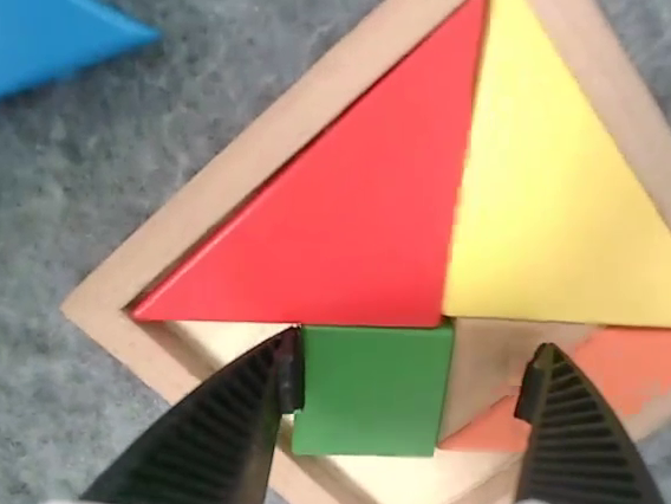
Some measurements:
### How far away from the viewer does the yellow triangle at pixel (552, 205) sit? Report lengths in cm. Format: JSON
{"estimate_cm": 12.9}

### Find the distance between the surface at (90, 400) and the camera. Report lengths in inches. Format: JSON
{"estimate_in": 5.8}

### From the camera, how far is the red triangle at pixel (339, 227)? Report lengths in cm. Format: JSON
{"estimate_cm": 12.9}

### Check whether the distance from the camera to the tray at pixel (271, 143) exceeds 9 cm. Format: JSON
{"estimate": true}

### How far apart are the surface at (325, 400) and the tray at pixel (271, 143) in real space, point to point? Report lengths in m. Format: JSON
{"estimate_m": 0.067}

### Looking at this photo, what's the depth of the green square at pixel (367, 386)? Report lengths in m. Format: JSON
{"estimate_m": 0.140}

